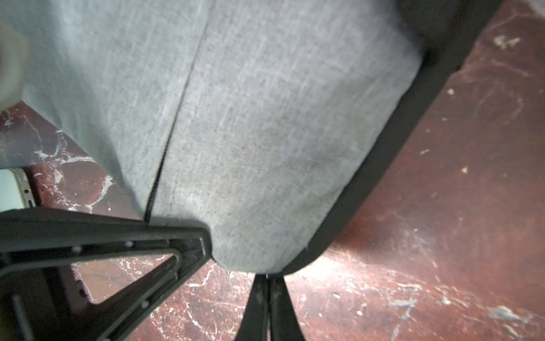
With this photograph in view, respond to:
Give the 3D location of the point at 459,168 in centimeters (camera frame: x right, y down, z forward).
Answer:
(8.8, 0.0, 8.8)

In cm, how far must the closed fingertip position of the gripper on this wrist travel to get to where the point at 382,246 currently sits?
6.3

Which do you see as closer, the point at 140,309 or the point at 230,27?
the point at 230,27

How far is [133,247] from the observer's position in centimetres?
8.8

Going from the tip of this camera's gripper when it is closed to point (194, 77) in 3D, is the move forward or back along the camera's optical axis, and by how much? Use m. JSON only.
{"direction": "back", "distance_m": 0.022}

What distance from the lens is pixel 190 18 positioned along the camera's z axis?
0.230 feet

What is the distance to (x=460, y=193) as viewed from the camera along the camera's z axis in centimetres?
8.9

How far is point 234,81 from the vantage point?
0.070 metres

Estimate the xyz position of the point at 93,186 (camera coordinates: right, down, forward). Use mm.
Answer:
(-152, 15, 166)

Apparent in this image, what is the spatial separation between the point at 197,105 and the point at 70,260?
0.243 feet

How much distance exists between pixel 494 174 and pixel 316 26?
9.9 cm

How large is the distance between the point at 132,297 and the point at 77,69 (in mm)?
108

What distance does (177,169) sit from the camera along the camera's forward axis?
0.278 ft

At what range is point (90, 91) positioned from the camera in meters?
0.095

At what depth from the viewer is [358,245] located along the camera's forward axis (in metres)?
0.107

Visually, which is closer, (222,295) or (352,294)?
(352,294)

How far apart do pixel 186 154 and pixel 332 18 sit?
0.071m

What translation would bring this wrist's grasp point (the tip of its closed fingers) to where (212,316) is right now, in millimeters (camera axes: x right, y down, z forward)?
(-44, 57, 54)

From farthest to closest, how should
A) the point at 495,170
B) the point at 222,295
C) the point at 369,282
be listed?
the point at 222,295 → the point at 369,282 → the point at 495,170

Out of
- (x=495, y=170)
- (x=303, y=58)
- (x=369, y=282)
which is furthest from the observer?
(x=369, y=282)

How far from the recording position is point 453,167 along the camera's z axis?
8.8cm

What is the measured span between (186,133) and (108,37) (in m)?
0.055

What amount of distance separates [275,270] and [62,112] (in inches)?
6.38

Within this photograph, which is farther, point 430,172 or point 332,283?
point 332,283

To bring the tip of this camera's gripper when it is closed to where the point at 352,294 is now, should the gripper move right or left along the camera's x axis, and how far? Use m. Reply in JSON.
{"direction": "right", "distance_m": 0.049}

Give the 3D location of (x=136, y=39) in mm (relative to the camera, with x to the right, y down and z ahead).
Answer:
(-55, -50, 79)

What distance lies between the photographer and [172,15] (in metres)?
0.073
